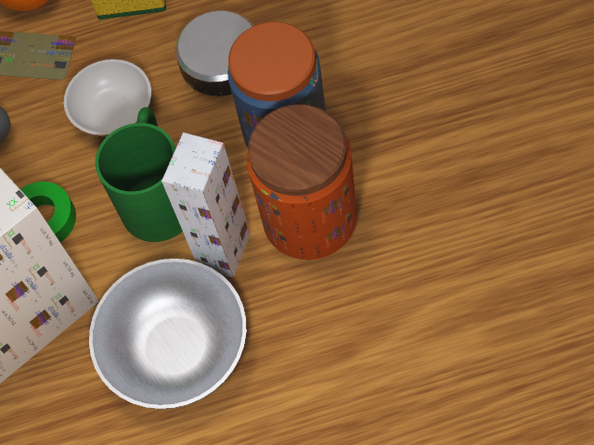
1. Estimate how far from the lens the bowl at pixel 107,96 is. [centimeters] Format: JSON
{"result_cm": 111}
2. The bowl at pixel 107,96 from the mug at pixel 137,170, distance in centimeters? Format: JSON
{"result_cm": 11}
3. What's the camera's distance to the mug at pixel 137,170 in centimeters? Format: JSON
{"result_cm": 104}
